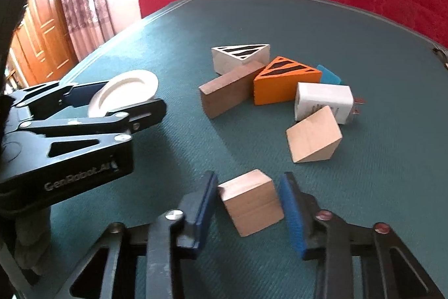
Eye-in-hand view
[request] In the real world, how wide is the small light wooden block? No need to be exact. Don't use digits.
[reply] Thirty millimetres.
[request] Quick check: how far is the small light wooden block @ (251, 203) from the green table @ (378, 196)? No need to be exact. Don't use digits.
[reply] Ninety-three millimetres.
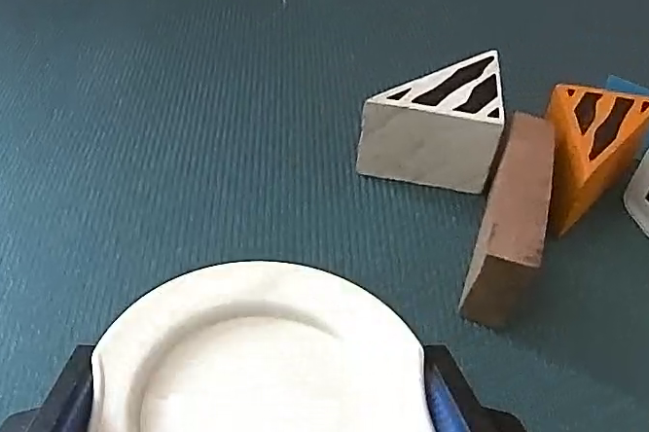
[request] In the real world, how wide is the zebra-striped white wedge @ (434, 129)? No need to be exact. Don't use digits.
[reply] Forty-two millimetres.
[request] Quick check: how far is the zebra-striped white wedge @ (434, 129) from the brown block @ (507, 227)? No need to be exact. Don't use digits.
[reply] Forty-two millimetres.
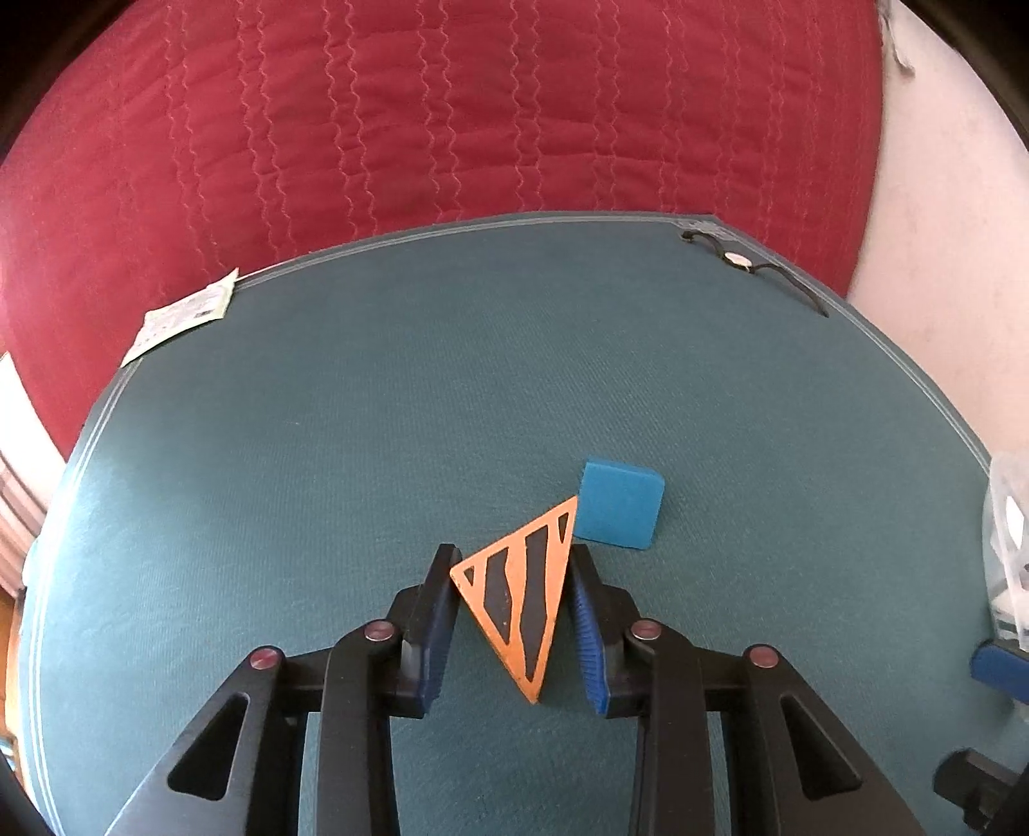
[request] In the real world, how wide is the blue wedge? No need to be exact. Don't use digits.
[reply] Thirty millimetres.
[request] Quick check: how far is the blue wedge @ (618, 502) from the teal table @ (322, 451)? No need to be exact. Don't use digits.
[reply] One hundred thirty-six millimetres.
